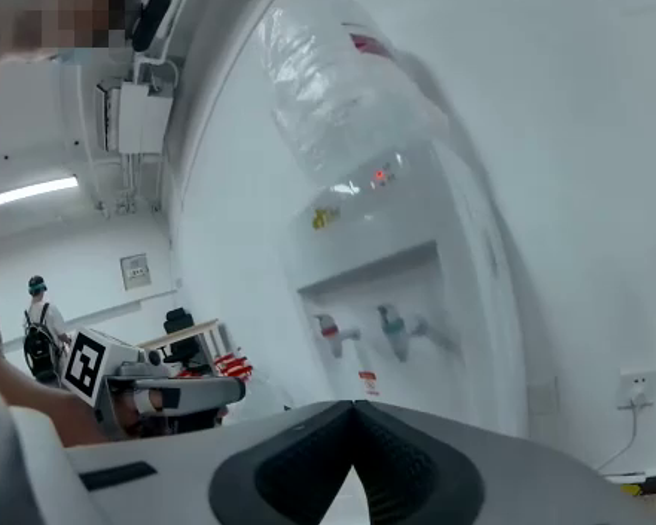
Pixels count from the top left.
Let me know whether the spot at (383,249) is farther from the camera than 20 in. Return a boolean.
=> False
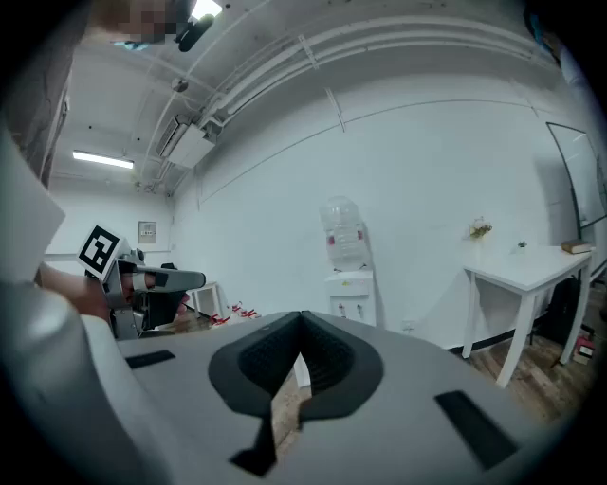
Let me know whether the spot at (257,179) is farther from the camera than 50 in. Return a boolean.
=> True
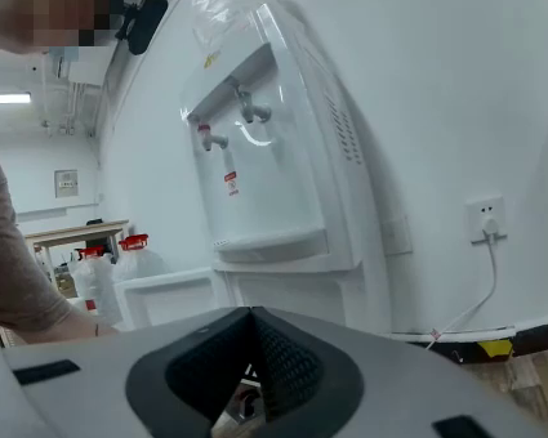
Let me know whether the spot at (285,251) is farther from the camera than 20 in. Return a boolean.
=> False
